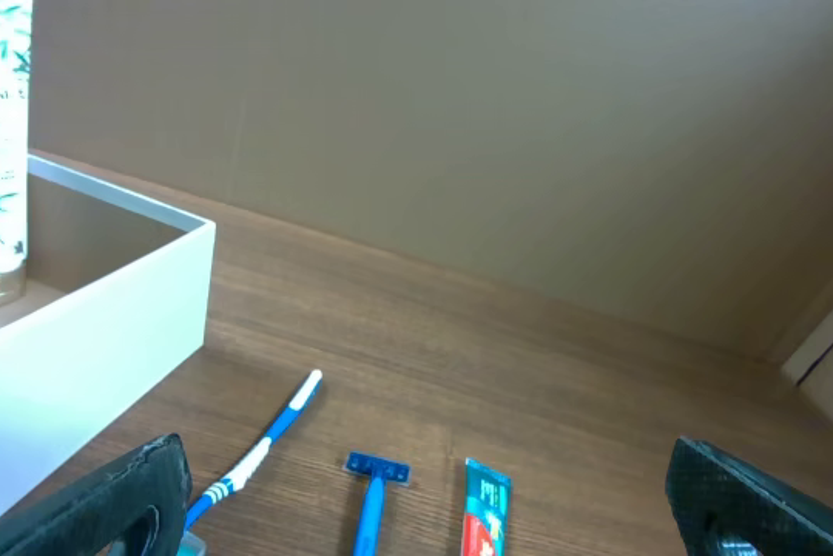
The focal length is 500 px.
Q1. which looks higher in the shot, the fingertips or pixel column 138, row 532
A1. The fingertips.

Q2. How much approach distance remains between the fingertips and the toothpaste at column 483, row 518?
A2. 140 millimetres.

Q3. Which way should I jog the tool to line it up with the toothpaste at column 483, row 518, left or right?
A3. Right.

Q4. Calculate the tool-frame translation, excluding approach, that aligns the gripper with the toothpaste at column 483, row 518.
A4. 25 millimetres right; 184 millimetres down.

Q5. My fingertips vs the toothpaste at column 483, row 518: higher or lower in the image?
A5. Higher.

